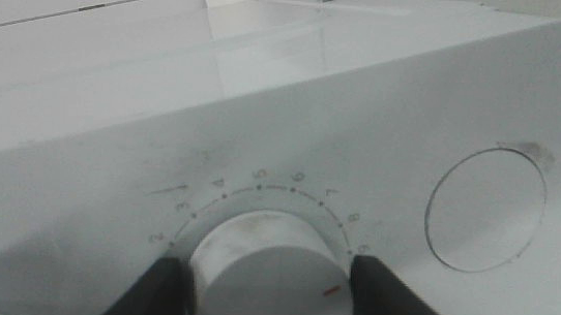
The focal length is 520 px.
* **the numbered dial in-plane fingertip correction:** right 2 millimeters, up 7 millimeters
